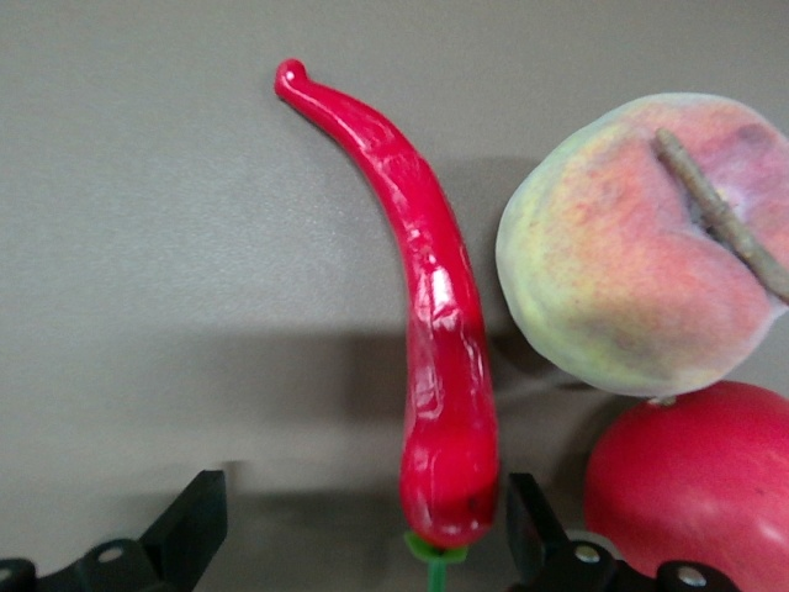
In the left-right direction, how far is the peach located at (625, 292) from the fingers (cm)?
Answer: Right 6 centimeters
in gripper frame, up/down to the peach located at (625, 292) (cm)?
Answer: Up 7 centimeters
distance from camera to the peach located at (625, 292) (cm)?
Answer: 11 centimeters
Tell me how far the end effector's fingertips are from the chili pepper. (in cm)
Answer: 4 centimeters
